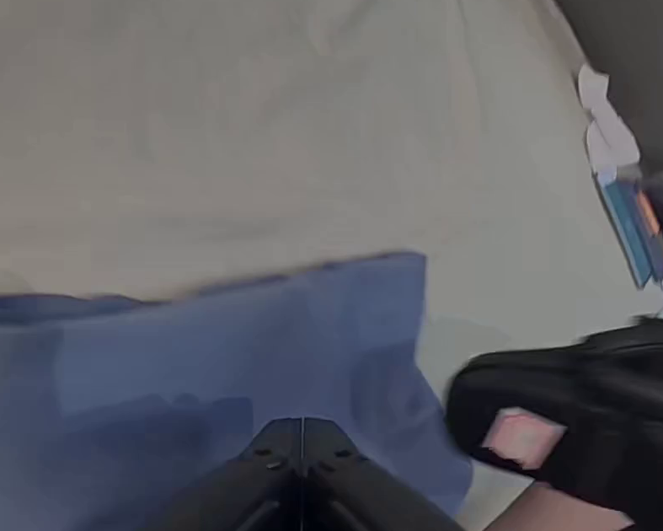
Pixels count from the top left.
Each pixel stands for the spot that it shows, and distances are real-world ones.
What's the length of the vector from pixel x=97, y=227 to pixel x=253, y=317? Looks like 3.0 inches.
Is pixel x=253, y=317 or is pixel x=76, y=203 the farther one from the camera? That would be pixel x=253, y=317.
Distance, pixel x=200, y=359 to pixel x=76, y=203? I get 3.2 inches.
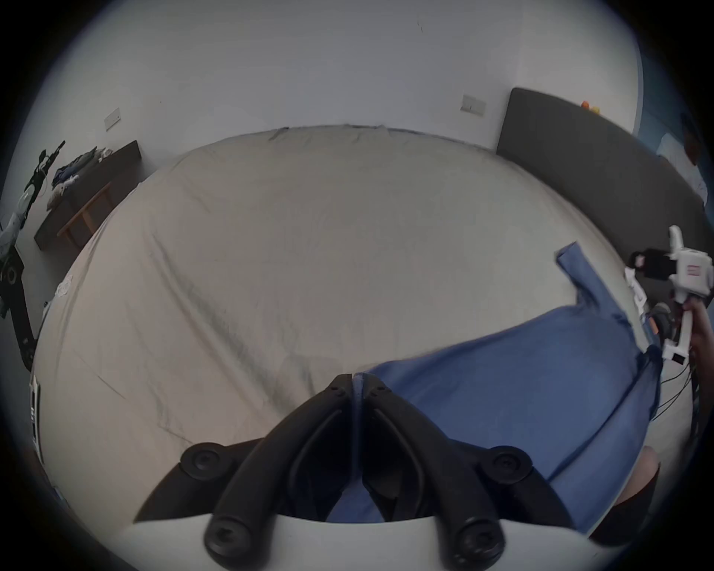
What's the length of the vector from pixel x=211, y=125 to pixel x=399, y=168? Looks like 40.9 inches.
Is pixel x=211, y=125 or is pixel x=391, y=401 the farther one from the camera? That would be pixel x=211, y=125.
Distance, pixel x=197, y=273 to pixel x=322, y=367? I get 7.9 inches.
